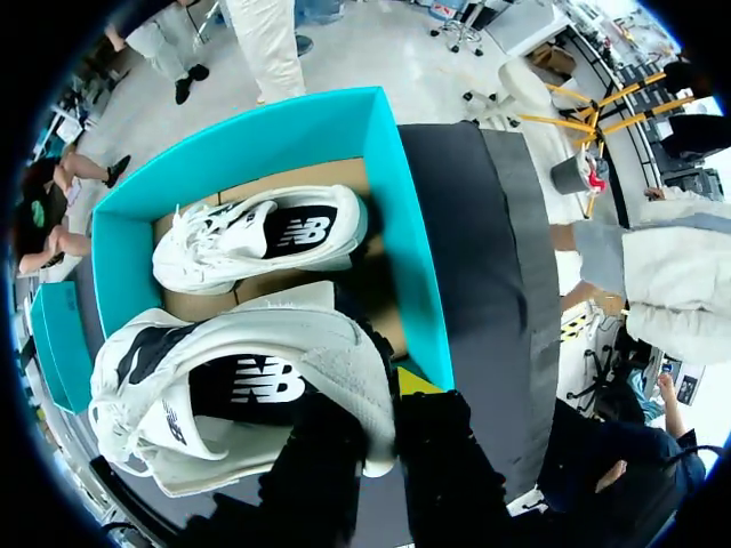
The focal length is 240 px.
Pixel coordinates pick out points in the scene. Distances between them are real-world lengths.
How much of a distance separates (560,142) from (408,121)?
1.297 metres

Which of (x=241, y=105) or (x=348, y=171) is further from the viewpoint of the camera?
(x=241, y=105)

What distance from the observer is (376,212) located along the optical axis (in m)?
0.299

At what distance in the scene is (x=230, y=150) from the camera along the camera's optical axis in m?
0.180

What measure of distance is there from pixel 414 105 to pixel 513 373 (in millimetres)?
1344

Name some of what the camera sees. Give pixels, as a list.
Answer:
- shoe (286, 331)

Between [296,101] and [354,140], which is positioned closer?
[296,101]

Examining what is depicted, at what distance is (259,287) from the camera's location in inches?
11.08

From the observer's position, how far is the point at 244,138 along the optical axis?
173 millimetres

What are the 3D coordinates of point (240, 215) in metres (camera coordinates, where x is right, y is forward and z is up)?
(-0.138, 0.196, 0.064)

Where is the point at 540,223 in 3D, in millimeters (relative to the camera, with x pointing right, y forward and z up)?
(283, 357, 104)

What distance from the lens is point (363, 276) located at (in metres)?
0.304

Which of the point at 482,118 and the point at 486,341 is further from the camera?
the point at 482,118

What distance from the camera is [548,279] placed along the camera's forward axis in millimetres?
366

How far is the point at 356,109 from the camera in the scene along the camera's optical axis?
18.2 centimetres

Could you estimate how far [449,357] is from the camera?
187 mm

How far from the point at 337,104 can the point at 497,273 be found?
0.314 m

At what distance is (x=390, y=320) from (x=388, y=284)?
4.7cm
